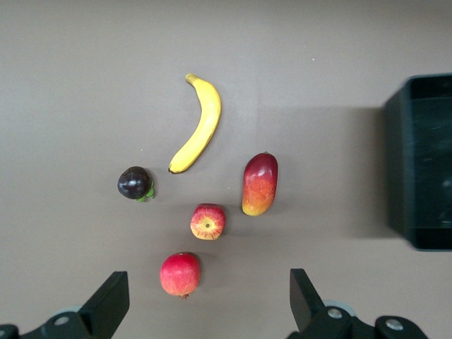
Identify the banana and give its position relative to the camera as x, y, z in mm, using the axes x right, y down, z forward.
(-64, -46, 509)

